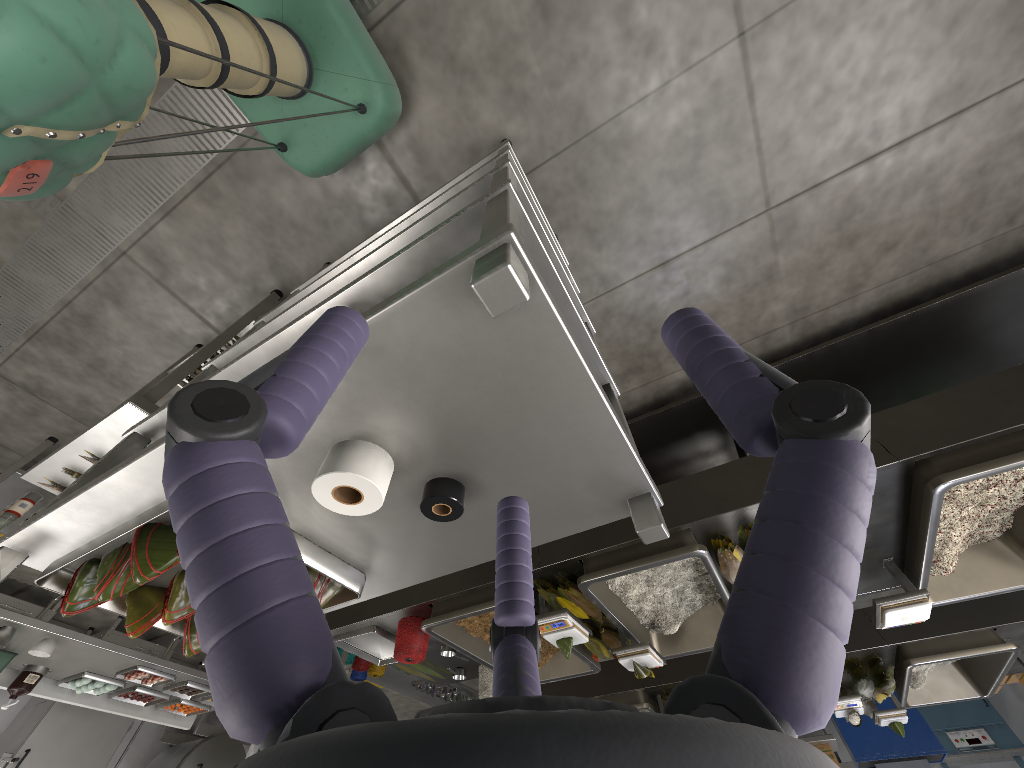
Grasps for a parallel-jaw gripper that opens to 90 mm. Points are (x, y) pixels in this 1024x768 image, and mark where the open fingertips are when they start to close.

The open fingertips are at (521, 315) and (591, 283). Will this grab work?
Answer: No

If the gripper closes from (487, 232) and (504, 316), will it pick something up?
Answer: Yes

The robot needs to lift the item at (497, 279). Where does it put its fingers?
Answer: [[470, 293], [532, 259]]

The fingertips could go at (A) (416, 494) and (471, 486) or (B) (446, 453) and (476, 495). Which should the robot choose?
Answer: A

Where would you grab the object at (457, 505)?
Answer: [[415, 489], [473, 496]]

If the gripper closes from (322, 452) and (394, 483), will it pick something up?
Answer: Yes

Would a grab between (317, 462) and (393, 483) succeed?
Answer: Yes

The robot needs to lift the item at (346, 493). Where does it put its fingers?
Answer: [[317, 461], [393, 484]]

